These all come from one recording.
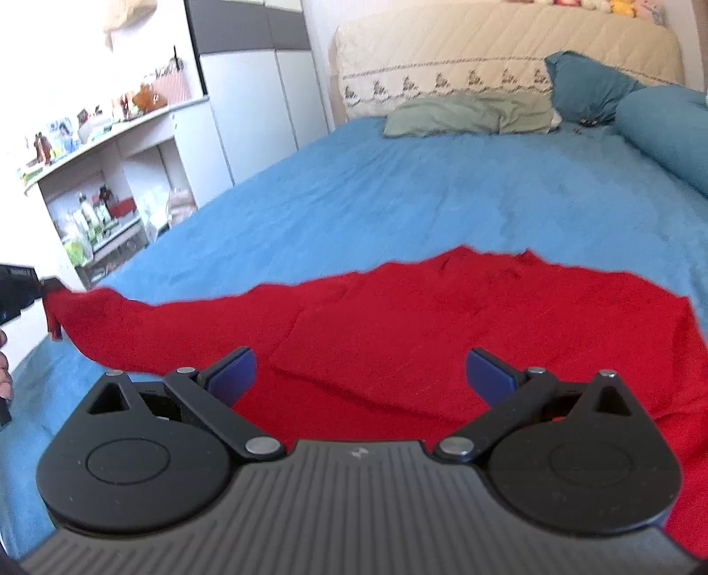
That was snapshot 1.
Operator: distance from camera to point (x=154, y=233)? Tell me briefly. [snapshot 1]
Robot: 39.3 in, roughly.
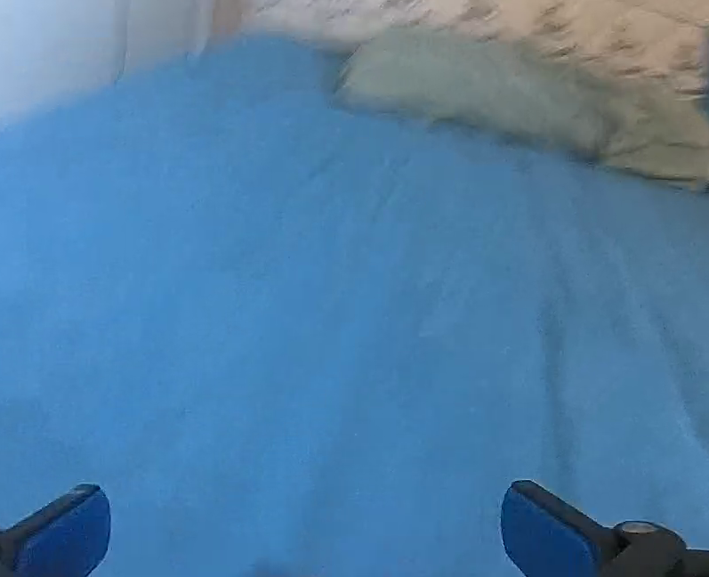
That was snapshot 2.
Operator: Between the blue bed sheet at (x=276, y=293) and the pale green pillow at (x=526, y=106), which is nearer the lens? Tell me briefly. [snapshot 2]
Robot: The blue bed sheet is nearer.
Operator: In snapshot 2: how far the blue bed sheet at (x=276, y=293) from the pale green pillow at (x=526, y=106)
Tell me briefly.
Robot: Best guess: 28.1 in.
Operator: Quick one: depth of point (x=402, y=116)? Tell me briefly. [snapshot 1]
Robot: The depth is 43.9 in.
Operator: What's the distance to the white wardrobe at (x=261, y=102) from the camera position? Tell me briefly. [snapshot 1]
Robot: Around 45.5 in.
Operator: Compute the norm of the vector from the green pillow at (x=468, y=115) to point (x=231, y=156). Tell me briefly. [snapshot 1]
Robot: Roughly 33.4 in.
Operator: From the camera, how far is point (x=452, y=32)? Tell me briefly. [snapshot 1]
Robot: 45.8 in, roughly.
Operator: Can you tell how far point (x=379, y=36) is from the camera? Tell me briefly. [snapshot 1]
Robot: Close to 50.6 in.
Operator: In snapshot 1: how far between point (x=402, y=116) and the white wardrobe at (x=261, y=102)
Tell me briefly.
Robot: Estimated: 22.4 in.
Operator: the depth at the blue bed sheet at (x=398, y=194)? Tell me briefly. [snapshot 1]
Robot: It's roughly 24.3 in from the lens.
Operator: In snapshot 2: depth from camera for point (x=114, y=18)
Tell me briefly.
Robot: 44.8 in or so.
